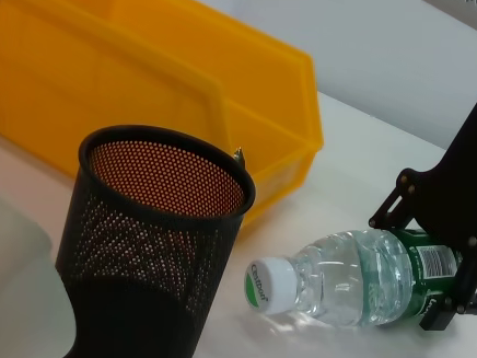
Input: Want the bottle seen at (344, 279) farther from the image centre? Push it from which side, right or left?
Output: left
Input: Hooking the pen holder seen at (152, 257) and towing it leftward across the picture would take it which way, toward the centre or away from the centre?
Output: away from the centre
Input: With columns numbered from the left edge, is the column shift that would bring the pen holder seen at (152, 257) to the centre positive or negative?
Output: positive
